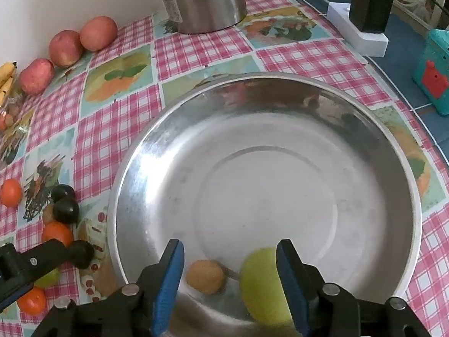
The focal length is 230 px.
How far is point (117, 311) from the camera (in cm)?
6.2
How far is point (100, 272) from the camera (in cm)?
17.6
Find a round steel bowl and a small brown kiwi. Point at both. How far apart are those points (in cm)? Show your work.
Round steel bowl: at (375, 136), depth ≈ 15.8 cm
Small brown kiwi: at (206, 276), depth ≈ 14.6 cm
Offset in the image plane ≈ 16.5 cm
Depth offset = 15.8 - 14.6 = 1.2 cm
Distance = sqrt(offset in the image plane^2 + depth offset^2) = sqrt(16.5^2 + 1.2^2) = 16.5 cm
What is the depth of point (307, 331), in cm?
6.4
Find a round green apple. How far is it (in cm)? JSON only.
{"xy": [263, 289], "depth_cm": 13.0}
